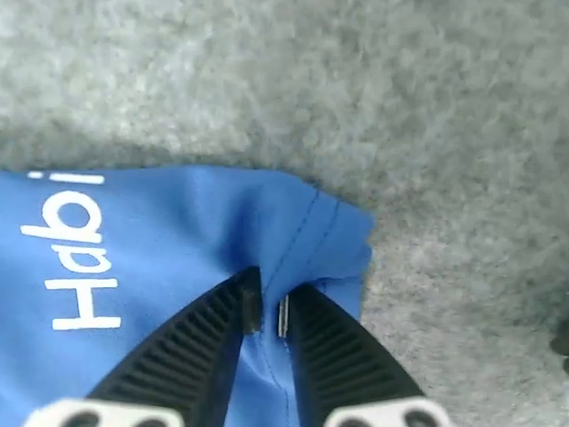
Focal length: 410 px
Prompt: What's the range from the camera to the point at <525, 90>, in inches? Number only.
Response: 4.1

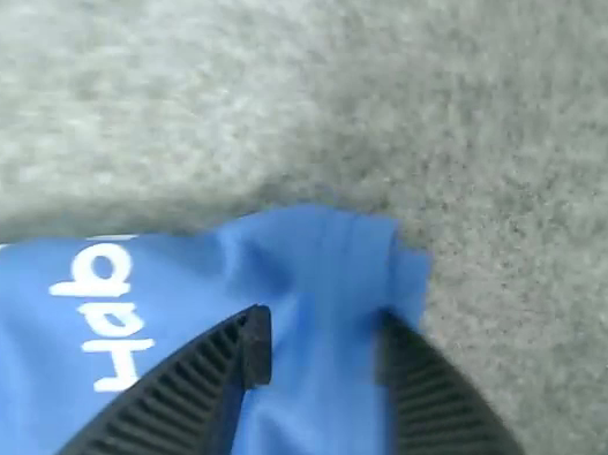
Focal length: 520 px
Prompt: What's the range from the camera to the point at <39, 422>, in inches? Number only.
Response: 5.5

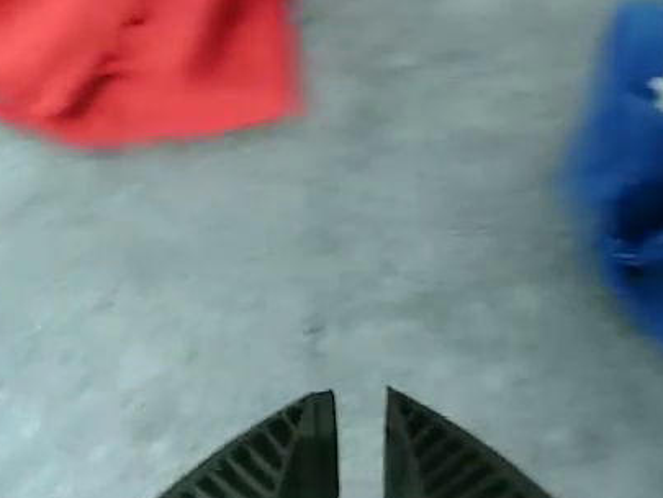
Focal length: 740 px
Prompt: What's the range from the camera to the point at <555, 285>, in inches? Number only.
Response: 8.8

